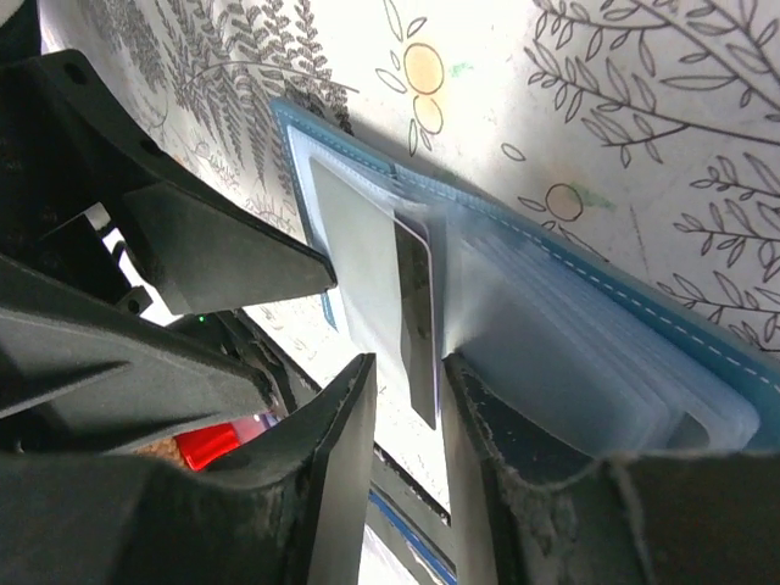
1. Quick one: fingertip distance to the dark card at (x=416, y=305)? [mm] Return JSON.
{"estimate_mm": 18}
